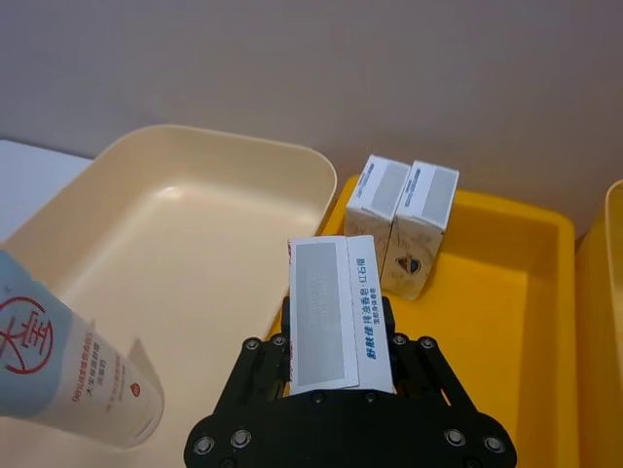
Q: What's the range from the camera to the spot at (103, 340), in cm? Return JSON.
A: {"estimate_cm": 24.7}
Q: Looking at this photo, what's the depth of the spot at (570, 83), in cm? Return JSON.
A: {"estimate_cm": 23.8}
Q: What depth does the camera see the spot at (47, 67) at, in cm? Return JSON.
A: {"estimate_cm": 41.8}
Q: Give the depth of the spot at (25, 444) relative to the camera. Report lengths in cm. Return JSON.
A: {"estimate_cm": 28.7}
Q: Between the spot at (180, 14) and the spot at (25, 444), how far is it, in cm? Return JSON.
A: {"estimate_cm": 35.5}
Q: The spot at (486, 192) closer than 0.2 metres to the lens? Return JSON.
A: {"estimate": false}
